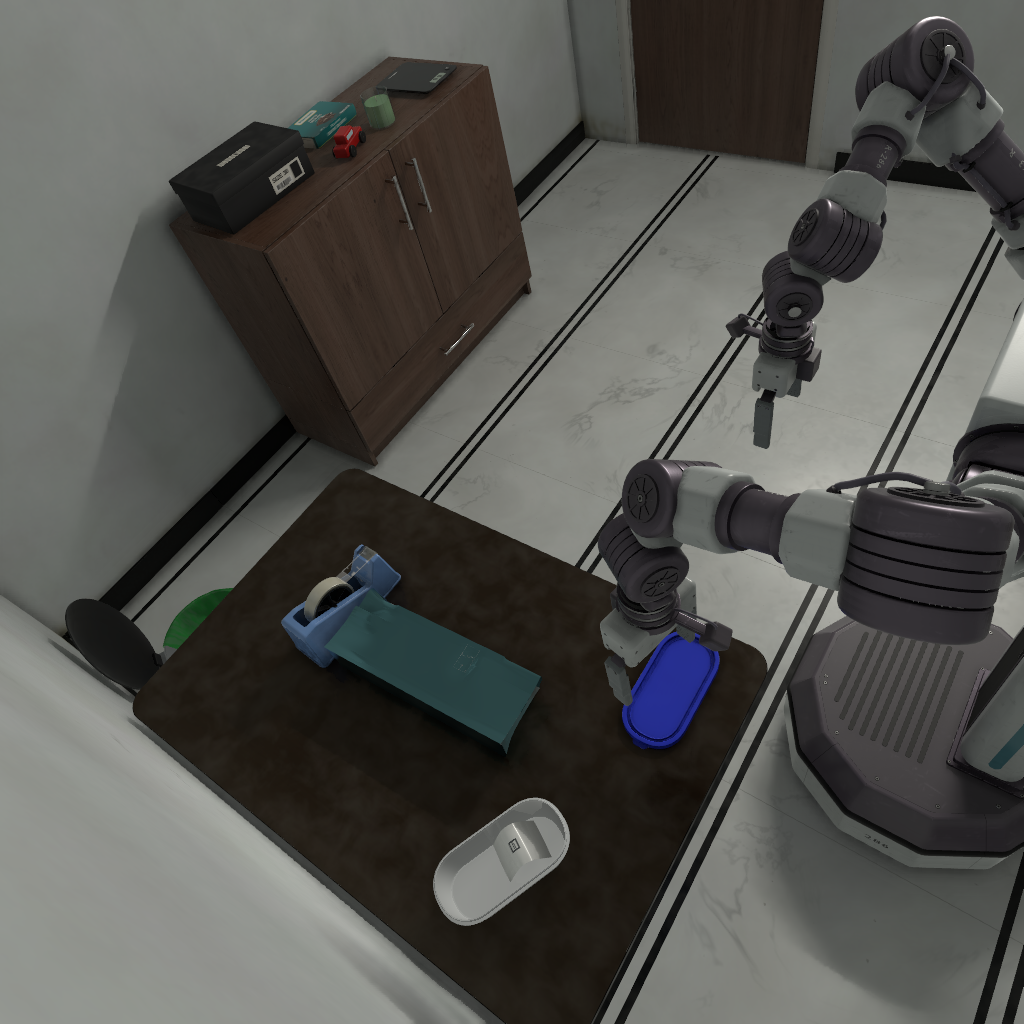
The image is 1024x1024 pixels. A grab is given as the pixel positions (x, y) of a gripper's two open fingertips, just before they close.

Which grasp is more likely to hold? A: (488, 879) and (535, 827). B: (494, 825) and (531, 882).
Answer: B

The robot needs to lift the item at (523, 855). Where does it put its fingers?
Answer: [[495, 831], [545, 867]]

